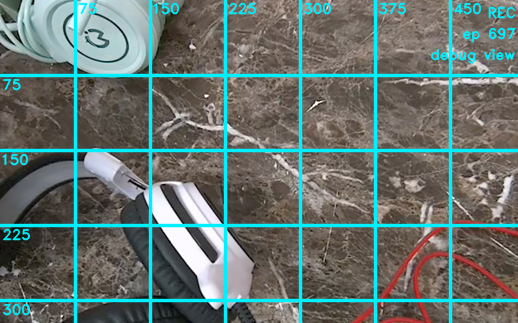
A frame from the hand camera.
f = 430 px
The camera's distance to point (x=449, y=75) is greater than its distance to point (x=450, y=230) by 61 mm.
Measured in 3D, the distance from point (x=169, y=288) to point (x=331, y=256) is 139 mm.
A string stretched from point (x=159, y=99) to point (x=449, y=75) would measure 266 mm.
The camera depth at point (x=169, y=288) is 242 mm.
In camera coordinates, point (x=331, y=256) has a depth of 328 mm.
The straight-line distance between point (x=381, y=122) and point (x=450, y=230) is 105 mm.
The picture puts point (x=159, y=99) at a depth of 410 mm.
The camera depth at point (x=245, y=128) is 386 mm.
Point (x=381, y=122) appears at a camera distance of 374 mm.
